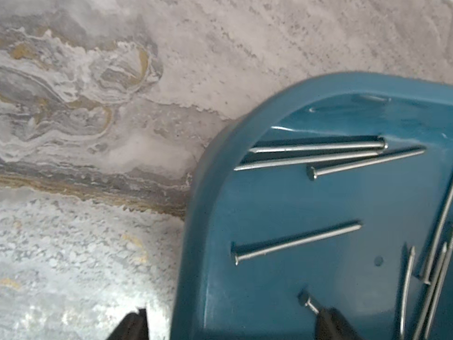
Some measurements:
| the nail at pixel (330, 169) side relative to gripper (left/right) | right |
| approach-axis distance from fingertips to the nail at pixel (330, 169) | 7 cm |
